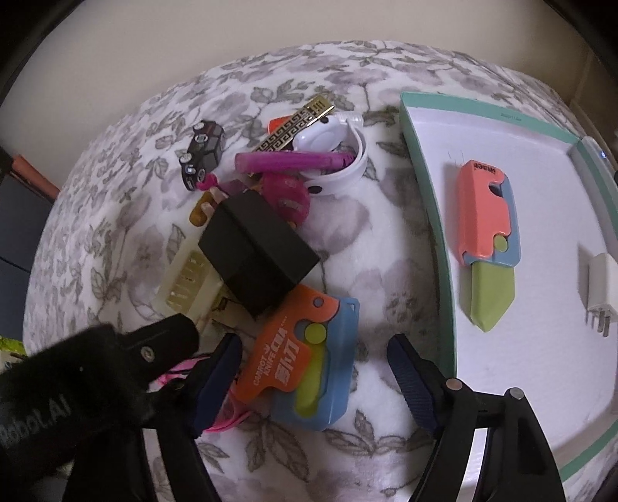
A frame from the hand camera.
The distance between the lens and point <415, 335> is 4.6 in.
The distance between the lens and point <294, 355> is 4.2 in.
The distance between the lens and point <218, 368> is 3.2 in.
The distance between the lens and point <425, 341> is 4.5 in.
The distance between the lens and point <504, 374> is 3.7 in.
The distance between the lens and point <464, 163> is 5.4 in.
